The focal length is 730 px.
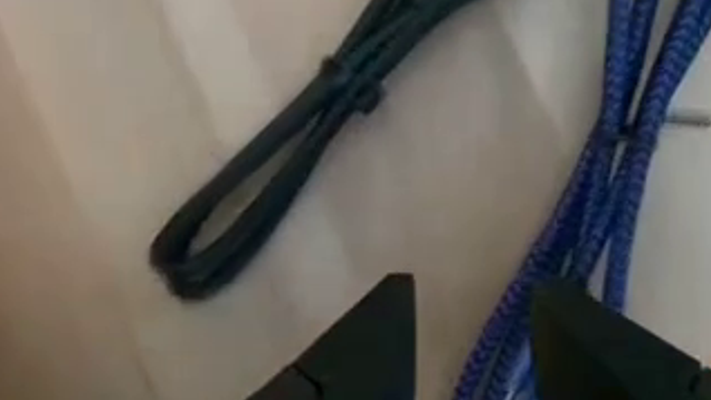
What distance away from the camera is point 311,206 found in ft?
0.476

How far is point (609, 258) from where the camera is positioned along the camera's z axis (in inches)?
5.33

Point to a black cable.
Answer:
(367,50)

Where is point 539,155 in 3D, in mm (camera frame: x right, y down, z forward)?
(36, -9, 140)

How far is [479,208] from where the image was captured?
0.141 meters

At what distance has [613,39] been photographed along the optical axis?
135 millimetres

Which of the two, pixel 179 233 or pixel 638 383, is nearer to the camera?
pixel 638 383

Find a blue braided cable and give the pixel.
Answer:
[638,119]

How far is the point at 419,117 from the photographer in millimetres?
143

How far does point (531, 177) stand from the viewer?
140mm

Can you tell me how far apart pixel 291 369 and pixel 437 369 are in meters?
0.073

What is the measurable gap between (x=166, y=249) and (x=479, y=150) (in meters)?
0.064

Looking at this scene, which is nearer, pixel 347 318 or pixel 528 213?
pixel 347 318

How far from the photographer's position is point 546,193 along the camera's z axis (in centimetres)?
14.0

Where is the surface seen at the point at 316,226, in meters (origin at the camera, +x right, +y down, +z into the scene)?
(-0.007, 0.005, 0.145)

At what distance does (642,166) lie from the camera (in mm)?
134

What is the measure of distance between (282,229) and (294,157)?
0.60 inches

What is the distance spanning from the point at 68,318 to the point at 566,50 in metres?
0.113

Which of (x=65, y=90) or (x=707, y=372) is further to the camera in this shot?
(x=65, y=90)
